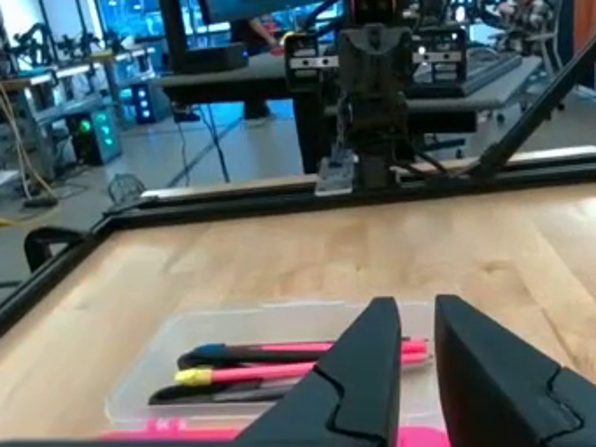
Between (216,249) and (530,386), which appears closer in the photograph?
(530,386)

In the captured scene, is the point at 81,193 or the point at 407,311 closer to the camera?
the point at 407,311

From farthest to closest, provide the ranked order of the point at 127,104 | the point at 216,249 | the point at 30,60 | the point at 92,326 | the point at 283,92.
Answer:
1. the point at 127,104
2. the point at 30,60
3. the point at 283,92
4. the point at 216,249
5. the point at 92,326

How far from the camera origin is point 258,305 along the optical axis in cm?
53.9

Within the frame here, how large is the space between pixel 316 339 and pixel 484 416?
0.38 meters

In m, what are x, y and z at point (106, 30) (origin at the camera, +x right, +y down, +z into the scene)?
(-1.583, -1.610, 4.888)

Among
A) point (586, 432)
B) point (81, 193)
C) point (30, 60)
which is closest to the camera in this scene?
point (586, 432)

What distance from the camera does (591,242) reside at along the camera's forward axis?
550 millimetres

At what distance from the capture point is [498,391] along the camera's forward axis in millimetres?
69

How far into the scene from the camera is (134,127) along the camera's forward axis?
525.5 cm

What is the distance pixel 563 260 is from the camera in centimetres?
52.4

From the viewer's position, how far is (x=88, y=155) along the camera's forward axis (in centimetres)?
461.9

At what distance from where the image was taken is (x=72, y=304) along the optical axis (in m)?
0.60

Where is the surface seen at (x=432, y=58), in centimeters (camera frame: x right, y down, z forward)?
(14.2, -17.3, 58.2)

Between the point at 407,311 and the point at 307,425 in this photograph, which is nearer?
the point at 307,425

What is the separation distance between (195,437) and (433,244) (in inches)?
14.10

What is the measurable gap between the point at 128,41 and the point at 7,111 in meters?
1.35

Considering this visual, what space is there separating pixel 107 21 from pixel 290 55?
4909 millimetres

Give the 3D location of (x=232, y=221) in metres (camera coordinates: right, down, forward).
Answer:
(-0.084, -0.002, 0.769)

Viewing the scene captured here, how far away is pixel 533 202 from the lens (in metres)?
0.68

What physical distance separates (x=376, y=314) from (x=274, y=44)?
139.4 centimetres

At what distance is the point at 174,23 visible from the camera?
1217mm

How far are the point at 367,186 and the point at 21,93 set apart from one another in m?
4.06
